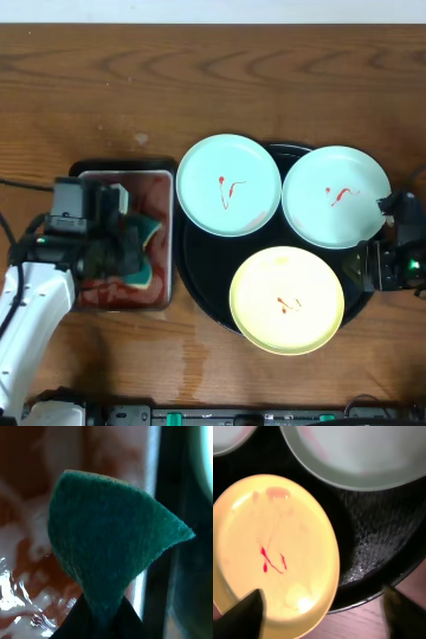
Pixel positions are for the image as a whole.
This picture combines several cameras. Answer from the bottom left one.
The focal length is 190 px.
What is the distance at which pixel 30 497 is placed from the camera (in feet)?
0.425

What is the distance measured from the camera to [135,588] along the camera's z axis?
0.520ft

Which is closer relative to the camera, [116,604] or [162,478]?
[116,604]

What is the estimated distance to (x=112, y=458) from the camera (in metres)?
0.141

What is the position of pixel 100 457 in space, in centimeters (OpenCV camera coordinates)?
(-0.5, -5.4, 13.9)

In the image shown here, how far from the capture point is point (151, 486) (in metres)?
0.153

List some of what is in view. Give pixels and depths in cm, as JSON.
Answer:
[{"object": "green sponge", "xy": [107, 538], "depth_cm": 7.7}]

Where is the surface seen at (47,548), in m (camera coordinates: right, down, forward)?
(-0.043, 0.012, 0.138)

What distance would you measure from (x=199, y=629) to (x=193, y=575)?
5.7 centimetres

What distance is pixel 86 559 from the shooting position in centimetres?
7.8

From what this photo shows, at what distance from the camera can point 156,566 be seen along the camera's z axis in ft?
0.518

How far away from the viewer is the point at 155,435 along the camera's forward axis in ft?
0.486

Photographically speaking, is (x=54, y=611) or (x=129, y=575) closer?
(x=129, y=575)

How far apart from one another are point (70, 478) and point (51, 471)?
59 millimetres

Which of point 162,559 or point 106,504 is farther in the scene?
point 162,559

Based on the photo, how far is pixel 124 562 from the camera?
3.04 inches

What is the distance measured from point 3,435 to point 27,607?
12.0cm

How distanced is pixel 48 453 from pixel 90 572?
3.63 inches
